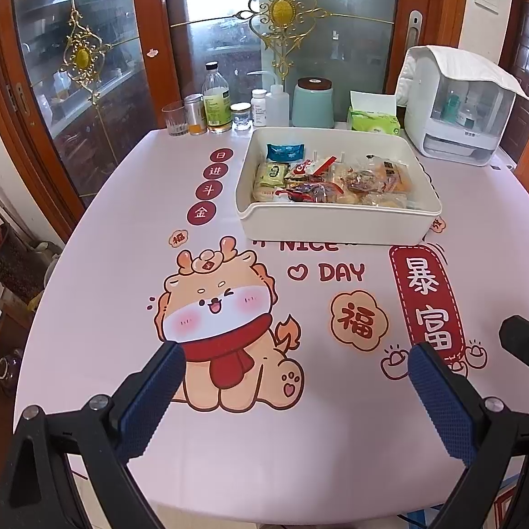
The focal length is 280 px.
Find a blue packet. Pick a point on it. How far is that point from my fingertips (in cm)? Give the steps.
Where the fingertips would meet: pixel (293, 339), depth ≈ 13.1 cm
Blue packet: pixel (285, 153), depth ≈ 53.0 cm
Forward = object depth − fingertip depth = 53.0 − 13.1 = 39.9 cm
Right of the fingertips ≈ -1.6 cm
Down from the fingertips ≈ -26.3 cm
Straight-line distance = √(forward² + right² + down²) = √(39.9² + (-1.6)² + (-26.3)²) = 47.8 cm
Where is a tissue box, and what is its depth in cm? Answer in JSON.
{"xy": [373, 116], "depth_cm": 61.5}
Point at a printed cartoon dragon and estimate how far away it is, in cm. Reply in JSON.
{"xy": [222, 318], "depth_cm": 36.4}
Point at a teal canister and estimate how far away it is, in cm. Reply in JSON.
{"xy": [313, 103], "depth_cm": 60.2}
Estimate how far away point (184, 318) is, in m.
0.36
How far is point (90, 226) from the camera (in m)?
0.47
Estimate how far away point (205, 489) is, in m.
0.23
